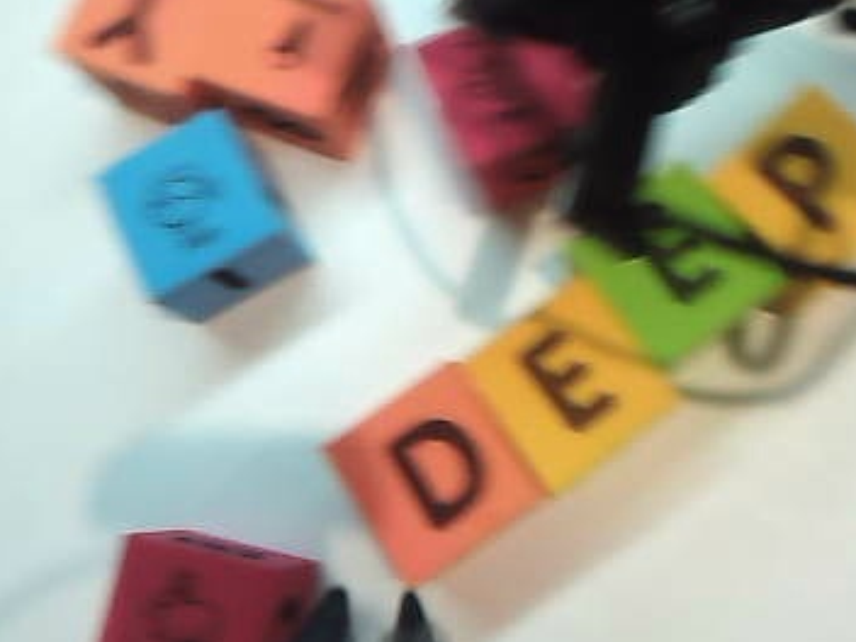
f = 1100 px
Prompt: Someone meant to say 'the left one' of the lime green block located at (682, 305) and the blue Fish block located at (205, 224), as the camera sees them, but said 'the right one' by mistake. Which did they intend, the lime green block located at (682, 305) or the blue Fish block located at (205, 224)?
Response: The blue Fish block.

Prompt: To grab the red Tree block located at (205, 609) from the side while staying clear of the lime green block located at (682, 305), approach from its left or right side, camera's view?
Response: Left.

